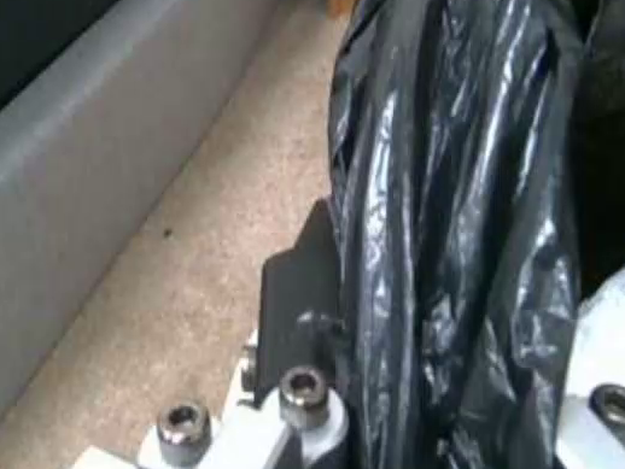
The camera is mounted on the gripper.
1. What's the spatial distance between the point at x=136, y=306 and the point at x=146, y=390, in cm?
8.1 centimetres.
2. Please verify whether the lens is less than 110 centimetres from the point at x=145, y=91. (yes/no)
Yes.
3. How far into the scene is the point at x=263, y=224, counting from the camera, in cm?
66.1 centimetres.
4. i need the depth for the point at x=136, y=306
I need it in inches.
23.2 inches.
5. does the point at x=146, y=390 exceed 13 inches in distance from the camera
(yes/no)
Yes.
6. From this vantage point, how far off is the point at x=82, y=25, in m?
0.529 metres.
